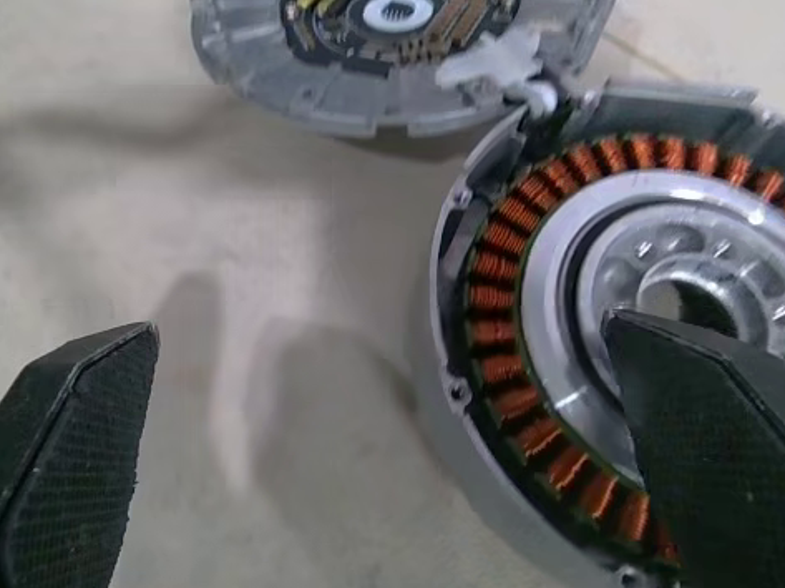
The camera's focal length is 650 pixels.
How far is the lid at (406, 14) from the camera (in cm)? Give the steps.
True span ≈ 10.4 cm
Opposite edges: (193, 14), (608, 14)
Span in pixels = 608 − 193 = 415 px
Depth = focal length × true span / span in pixels = 650 × 10.4 / 415 = 16.3 cm
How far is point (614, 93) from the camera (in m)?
0.133
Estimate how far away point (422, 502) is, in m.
0.119
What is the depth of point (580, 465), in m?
0.103
